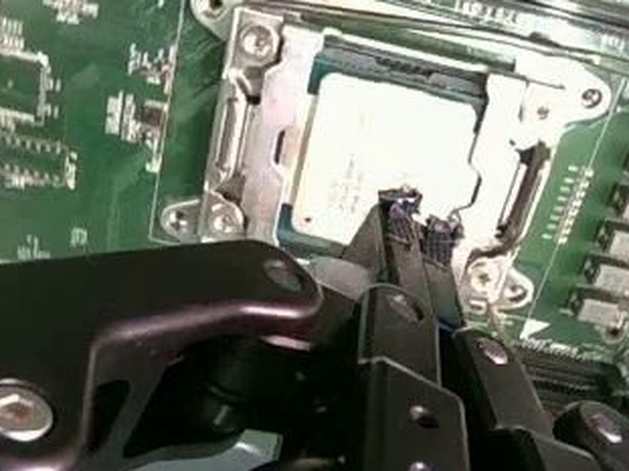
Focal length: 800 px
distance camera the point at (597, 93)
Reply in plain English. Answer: Around 19.7 centimeters.
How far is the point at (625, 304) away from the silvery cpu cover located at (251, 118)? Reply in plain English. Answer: Estimated: 11.5 centimeters.
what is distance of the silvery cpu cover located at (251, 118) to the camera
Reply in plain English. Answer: Roughly 19.6 centimeters.
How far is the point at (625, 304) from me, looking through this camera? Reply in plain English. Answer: 22.0 centimeters or so.
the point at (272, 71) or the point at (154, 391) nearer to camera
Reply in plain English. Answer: The closer one is the point at (154, 391).
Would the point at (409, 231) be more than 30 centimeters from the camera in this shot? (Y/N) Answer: N.
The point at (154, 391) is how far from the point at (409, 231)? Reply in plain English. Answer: Straight line: 6.9 centimeters.
